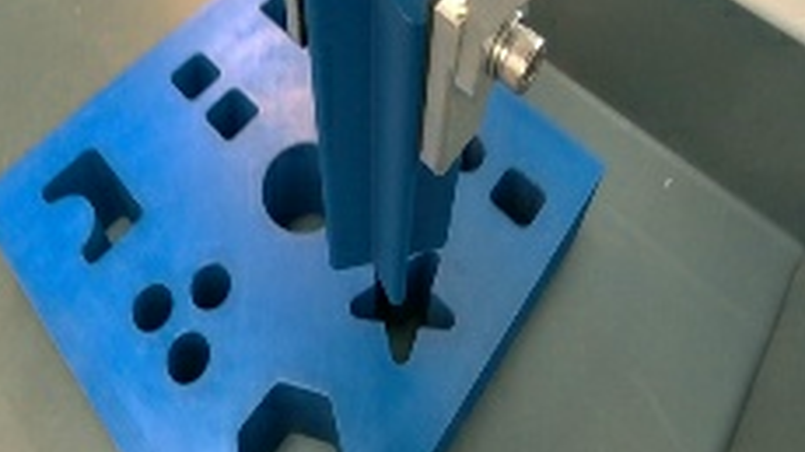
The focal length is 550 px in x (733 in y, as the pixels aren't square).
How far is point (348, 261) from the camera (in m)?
0.180
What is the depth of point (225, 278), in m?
0.261
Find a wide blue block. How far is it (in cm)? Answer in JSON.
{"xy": [159, 236], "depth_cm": 26.6}
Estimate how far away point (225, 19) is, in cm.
33.7
